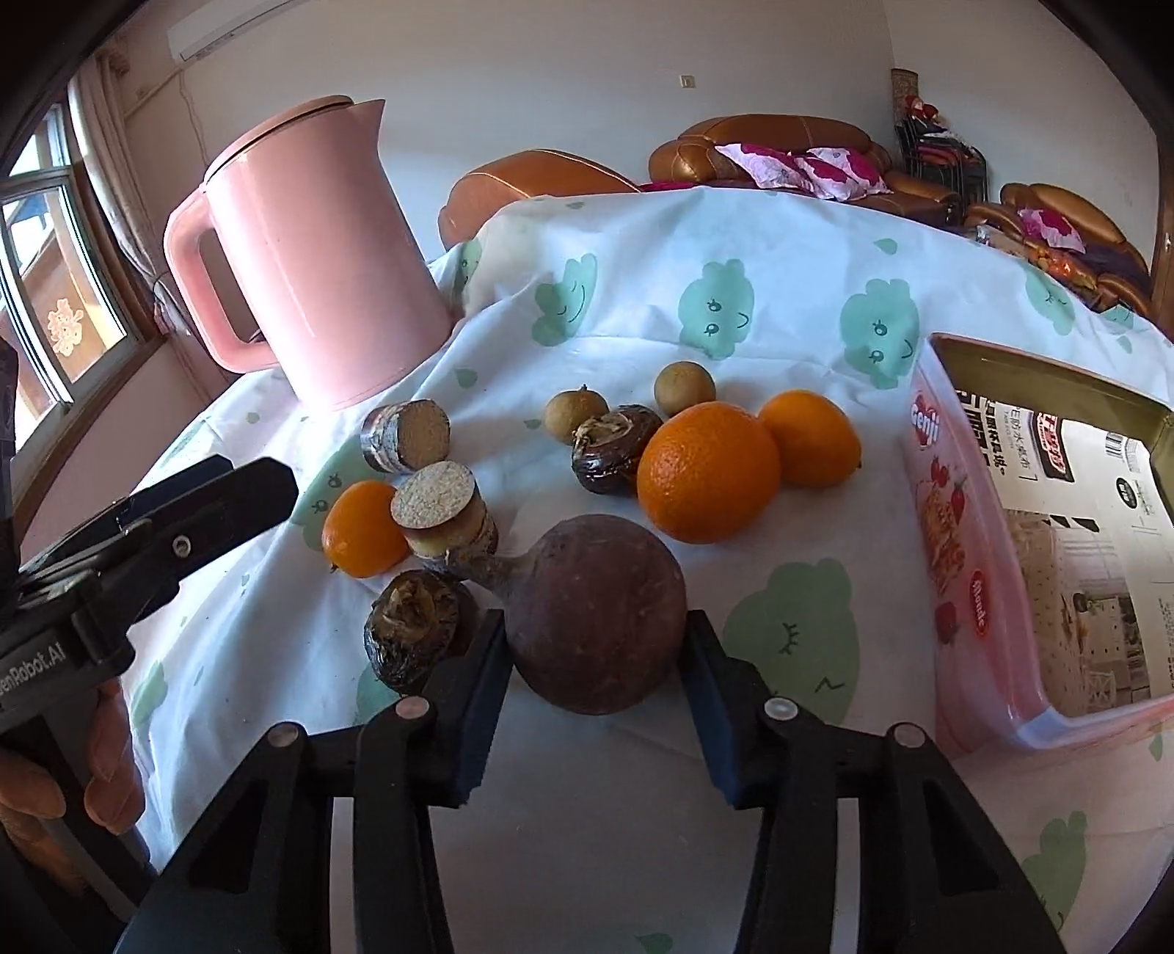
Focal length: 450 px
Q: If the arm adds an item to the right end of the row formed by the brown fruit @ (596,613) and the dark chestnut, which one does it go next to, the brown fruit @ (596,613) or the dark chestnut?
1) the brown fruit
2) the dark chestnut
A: 1)
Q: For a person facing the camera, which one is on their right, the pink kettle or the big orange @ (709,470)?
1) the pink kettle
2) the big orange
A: 1)
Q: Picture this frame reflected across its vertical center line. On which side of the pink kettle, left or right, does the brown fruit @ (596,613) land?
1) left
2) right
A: 1)
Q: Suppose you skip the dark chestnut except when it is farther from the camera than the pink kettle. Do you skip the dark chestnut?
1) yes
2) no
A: 1)
